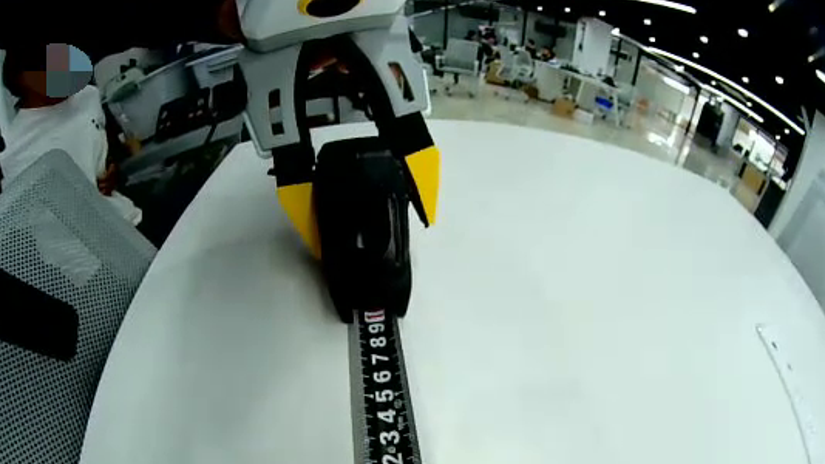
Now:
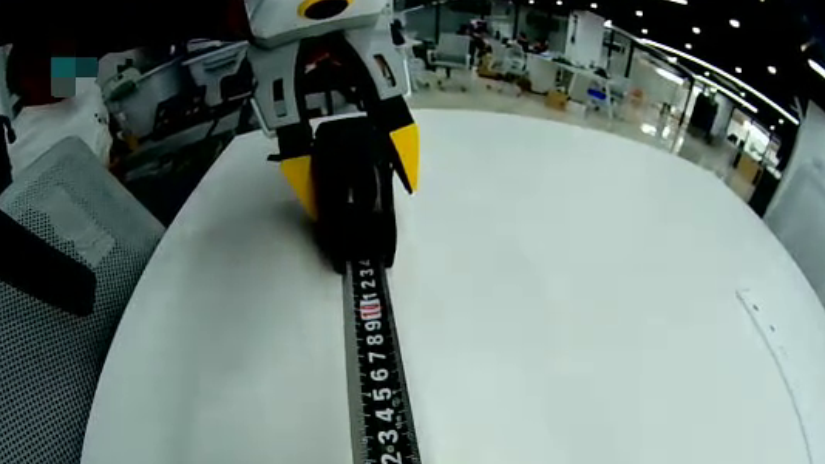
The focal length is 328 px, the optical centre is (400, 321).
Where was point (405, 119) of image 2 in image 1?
[424, 141]
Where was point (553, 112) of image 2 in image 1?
[561, 120]
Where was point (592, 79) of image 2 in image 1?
[599, 87]
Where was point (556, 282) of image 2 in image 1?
[583, 330]
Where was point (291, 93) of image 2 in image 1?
[290, 106]
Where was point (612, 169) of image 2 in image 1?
[633, 191]
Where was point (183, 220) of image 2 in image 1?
[174, 244]
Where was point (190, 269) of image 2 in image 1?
[182, 303]
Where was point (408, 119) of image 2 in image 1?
[427, 141]
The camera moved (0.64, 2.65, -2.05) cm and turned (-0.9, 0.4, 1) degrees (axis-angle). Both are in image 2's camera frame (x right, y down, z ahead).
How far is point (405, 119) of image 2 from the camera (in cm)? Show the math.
Match in image 1: (424, 141)
Lens distortion: too large to triangulate
Estimated depth ≈ 18.3 cm
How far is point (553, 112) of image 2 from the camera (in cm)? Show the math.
Match in image 1: (561, 120)
Lens distortion: too large to triangulate
Estimated depth ≈ 282.2 cm
